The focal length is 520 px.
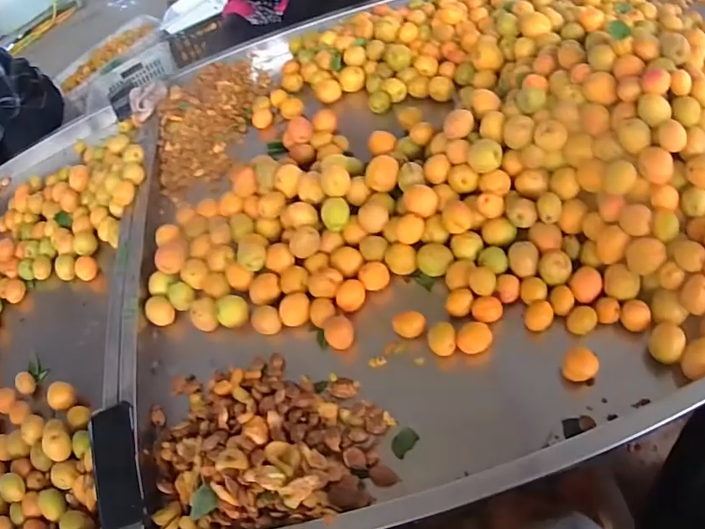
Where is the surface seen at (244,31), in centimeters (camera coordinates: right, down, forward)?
(-29.9, -59.8, 123.6)

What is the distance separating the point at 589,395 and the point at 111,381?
1.993 feet

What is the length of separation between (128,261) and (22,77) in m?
1.069

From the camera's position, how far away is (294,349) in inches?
27.05

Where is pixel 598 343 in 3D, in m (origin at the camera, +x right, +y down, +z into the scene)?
(0.292, 0.098, 0.564)

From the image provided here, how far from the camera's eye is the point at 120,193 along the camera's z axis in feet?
2.768

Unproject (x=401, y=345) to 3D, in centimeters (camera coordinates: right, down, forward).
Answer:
(5.9, 9.8, 62.4)

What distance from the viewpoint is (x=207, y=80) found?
1.041 meters

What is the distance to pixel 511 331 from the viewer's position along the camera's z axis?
600 mm

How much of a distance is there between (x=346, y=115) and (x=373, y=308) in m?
0.456

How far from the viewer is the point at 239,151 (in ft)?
3.101

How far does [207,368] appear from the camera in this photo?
69.8 cm

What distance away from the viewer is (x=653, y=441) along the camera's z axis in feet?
2.618

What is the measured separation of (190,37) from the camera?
5.559 feet

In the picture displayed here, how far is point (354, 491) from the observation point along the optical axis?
52.7 cm

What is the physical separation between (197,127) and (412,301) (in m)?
0.560
